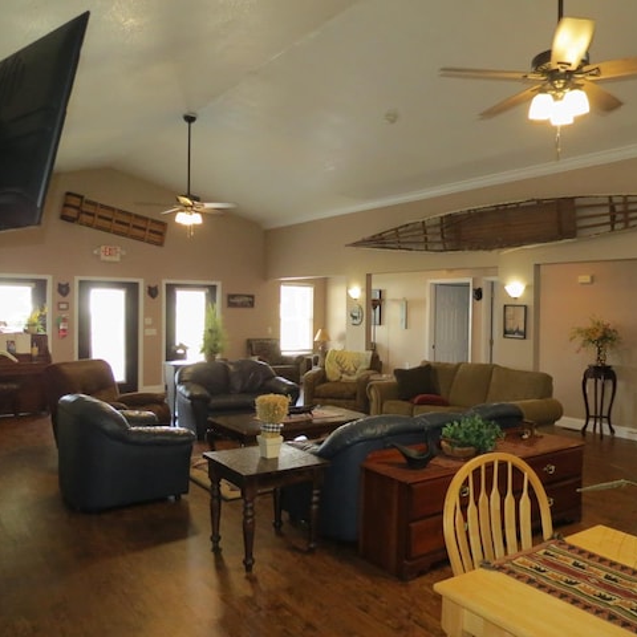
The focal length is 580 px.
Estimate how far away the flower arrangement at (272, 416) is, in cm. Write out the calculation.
Edges: (272, 393), (272, 433)
True span: about 25.2 cm
Span in pixels = 433 - 393 = 40 px
Depth = focal length * true span / span in pixels = 580 * 25.2 / 40 = 365.4 cm
